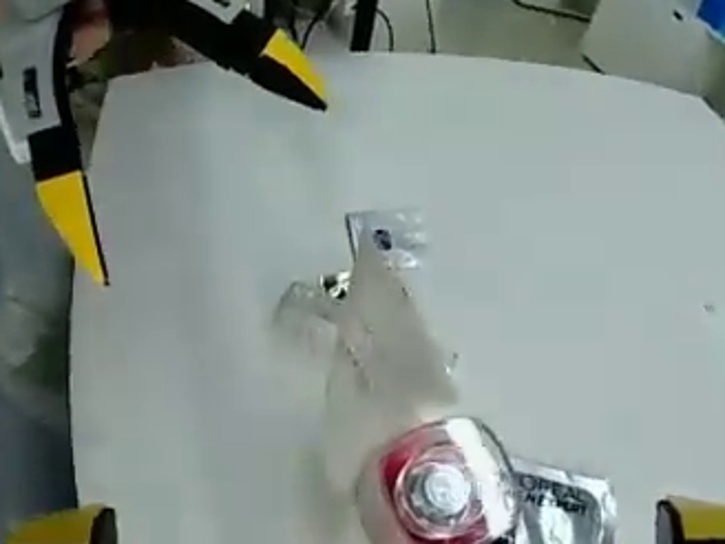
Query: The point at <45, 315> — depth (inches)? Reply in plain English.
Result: Looking through the camera, the point at <45, 315> is about 12in away.
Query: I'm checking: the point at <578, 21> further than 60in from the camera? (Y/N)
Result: Y.
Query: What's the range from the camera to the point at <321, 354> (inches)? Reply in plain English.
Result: The point at <321, 354> lies at roughly 12in from the camera.
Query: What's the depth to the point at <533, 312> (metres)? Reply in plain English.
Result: In camera coordinates, the point at <533, 312> has a depth of 0.36m.
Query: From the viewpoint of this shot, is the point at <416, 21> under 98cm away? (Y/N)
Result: N.
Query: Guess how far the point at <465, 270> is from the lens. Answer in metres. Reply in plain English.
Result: From the lens, the point at <465, 270> is about 0.38m away.
